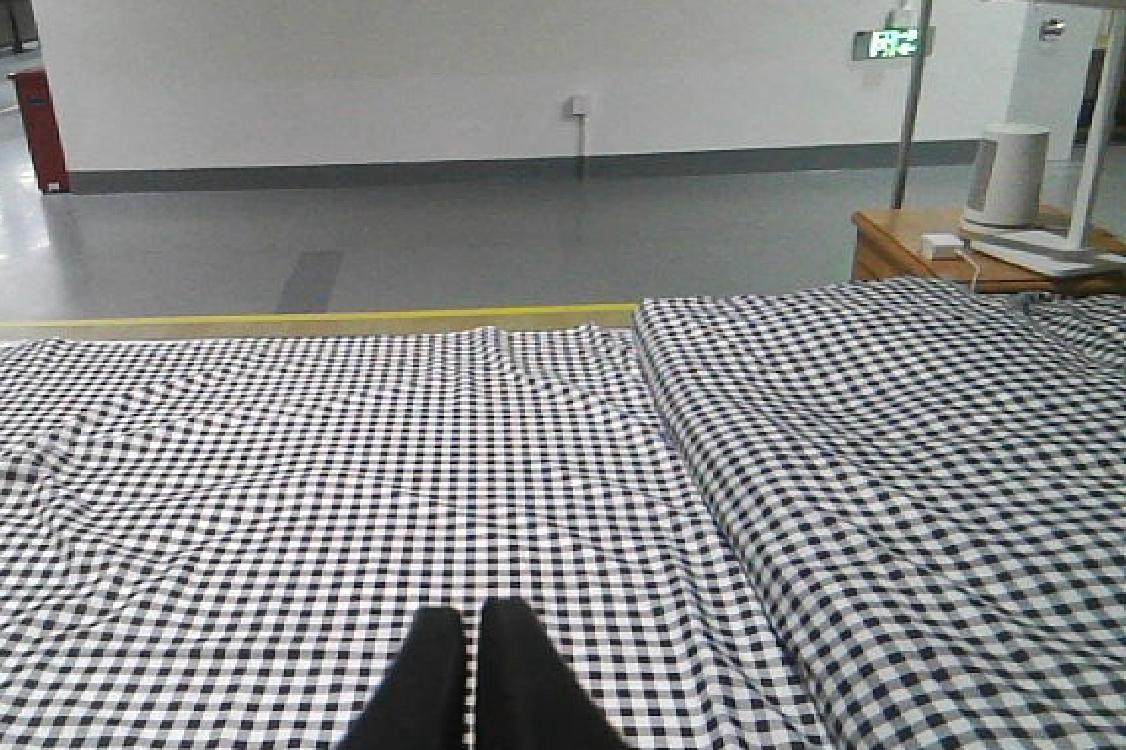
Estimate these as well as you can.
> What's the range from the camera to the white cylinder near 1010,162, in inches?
71
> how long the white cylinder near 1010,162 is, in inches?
7
